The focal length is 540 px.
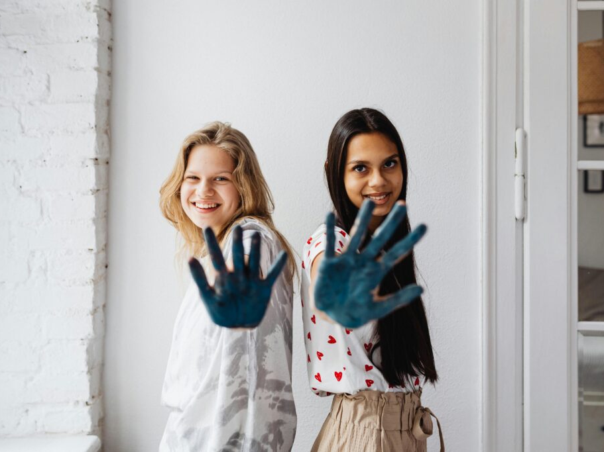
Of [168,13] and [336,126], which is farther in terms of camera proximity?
[168,13]

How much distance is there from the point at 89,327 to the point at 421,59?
1.30 meters

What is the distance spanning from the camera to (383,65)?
168cm

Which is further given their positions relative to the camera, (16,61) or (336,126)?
(16,61)

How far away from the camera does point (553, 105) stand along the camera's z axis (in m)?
1.65

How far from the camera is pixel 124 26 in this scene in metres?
1.72

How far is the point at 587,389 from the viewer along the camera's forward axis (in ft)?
5.47

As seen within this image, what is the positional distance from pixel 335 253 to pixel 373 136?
292 mm

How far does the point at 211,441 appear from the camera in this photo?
1.17 meters

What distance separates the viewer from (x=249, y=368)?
1195 millimetres

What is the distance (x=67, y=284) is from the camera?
1.63 metres

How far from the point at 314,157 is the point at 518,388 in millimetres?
942

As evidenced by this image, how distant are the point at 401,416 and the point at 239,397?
0.36 m

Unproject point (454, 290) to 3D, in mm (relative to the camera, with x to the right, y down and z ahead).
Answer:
(469, 200, 1681)

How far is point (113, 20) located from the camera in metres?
1.72

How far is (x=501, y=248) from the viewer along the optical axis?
5.44 feet

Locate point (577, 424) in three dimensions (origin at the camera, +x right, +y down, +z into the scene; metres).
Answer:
(0.84, 0.60, 1.67)

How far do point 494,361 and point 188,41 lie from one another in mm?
1369

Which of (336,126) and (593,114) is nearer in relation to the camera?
(336,126)

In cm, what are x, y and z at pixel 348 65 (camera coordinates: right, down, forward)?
(14, -50, 168)

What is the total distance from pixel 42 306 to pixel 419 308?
112 cm
